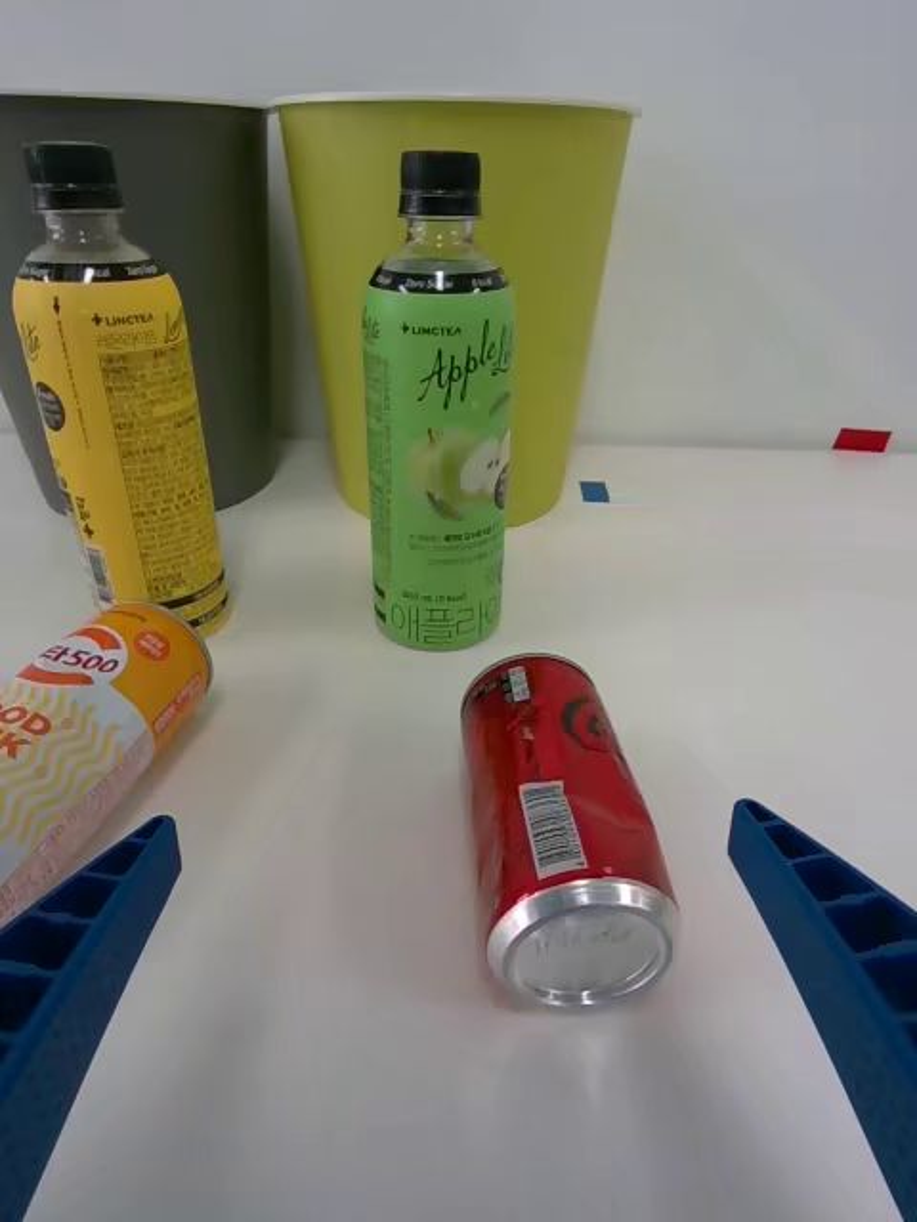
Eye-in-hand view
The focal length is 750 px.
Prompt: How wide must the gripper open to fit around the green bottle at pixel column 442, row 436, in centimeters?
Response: 6.1cm

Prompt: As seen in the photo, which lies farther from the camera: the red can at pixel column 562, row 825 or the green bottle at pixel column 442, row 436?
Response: the green bottle

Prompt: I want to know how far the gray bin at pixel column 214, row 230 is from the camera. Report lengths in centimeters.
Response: 40.5cm

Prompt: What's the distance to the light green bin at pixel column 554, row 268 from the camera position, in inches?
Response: 15.7in

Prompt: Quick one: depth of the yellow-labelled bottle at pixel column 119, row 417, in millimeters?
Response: 295mm

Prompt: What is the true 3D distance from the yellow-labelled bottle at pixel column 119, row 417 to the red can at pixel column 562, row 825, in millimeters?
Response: 232mm

